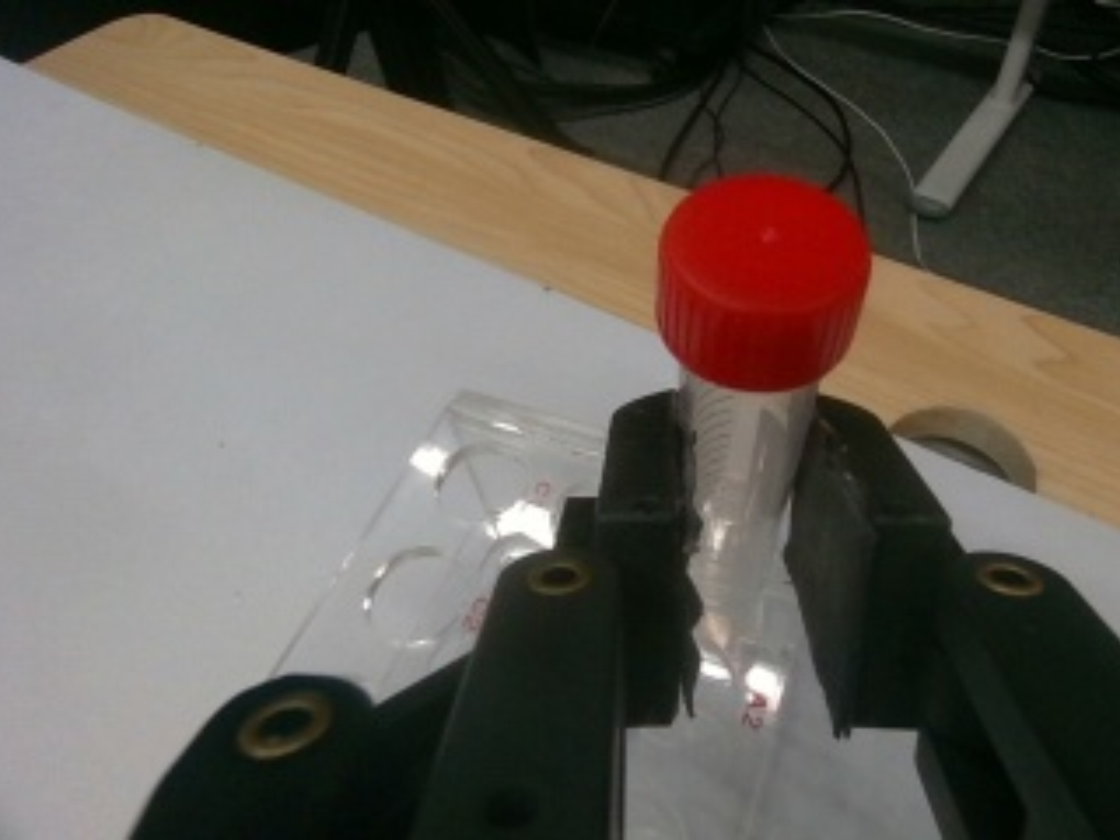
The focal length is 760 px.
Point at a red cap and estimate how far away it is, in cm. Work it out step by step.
Location: (764, 250)
Endpoints: (764, 176), (764, 390)
Size in pixels = 390 − 176 = 214 px
Real size ≈ 1.8 cm
Distance = focal length × real size ÷ size in pixels = 760 × 1.8 ÷ 214 = 6.4 cm
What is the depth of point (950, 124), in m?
1.425
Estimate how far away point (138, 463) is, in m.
0.237
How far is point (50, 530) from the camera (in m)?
0.223
